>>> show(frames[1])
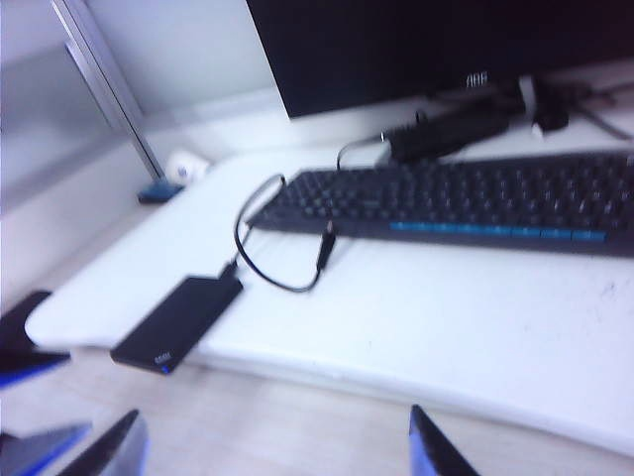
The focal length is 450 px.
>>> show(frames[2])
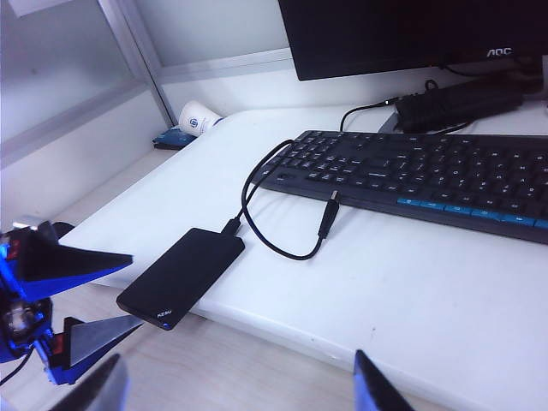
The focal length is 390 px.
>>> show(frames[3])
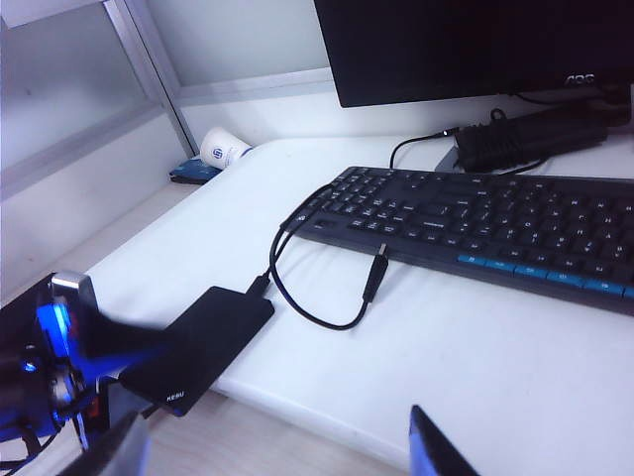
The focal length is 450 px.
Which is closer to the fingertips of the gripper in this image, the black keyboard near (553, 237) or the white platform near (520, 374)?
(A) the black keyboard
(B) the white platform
(B)
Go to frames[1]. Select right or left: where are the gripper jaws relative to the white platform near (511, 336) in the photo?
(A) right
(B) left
(B)
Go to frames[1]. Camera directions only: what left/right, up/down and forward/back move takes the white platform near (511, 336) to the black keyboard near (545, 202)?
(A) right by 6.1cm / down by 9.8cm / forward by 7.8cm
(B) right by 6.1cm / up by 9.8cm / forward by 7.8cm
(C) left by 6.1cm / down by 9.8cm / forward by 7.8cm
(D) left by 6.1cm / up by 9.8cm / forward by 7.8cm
(B)
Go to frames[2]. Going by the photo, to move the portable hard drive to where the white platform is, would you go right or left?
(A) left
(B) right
(B)
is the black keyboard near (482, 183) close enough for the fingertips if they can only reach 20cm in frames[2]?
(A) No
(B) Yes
(A)
